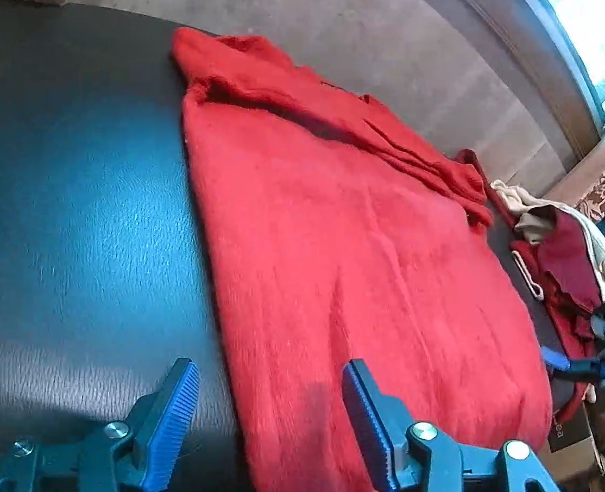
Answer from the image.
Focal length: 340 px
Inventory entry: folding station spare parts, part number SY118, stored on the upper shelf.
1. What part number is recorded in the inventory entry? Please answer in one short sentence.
The recorded part number is SY118.
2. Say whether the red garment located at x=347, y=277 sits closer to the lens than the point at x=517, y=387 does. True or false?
True
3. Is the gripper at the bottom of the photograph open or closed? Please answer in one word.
Open
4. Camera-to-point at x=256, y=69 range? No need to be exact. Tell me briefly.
About 28 cm from the camera.
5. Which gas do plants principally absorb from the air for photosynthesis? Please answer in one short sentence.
Plants principally absorb carbon dioxide for photosynthesis.
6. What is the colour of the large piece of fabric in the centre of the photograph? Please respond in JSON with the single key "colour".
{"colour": "red"}
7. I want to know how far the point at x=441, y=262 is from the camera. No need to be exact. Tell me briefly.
26 cm from the camera.
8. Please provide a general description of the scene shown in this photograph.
A large piece of red fabric, folded over at its far end, lies on a dark, smooth surface. A pile of maroon and cream fabric items is visible at the right, near part of a brown box. Two gripper fingers with blue pads extend into the lower part of the view.
